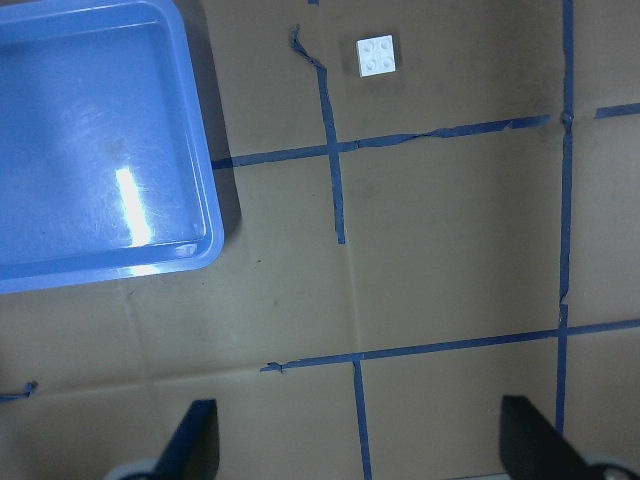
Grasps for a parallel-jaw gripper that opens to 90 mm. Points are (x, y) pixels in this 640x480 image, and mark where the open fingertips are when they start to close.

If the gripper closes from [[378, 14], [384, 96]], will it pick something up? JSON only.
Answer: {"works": true}

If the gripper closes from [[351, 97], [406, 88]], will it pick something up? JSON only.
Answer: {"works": false, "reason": "misses"}

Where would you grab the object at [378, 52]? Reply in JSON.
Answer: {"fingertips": [[346, 62], [402, 52]]}

